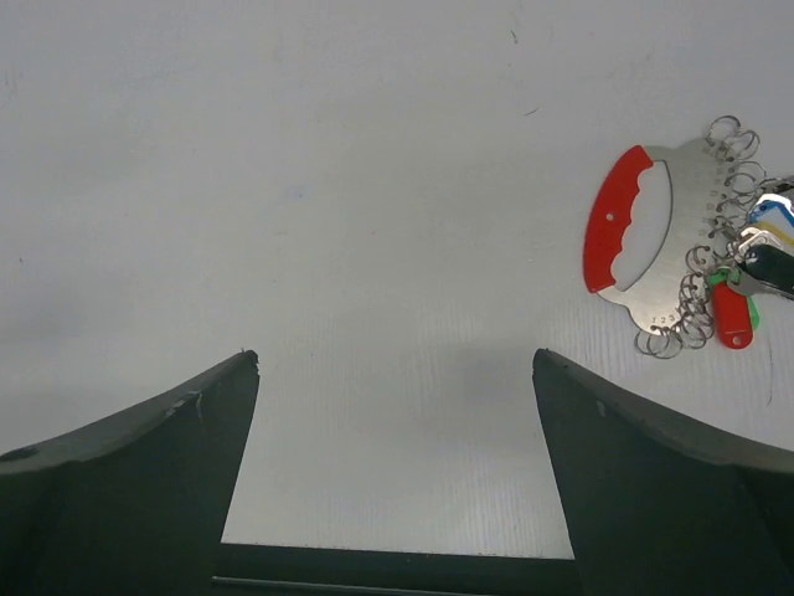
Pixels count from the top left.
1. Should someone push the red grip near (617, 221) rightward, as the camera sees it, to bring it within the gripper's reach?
No
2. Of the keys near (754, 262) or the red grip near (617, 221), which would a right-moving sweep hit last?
The keys
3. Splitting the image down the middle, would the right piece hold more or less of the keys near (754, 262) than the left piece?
More
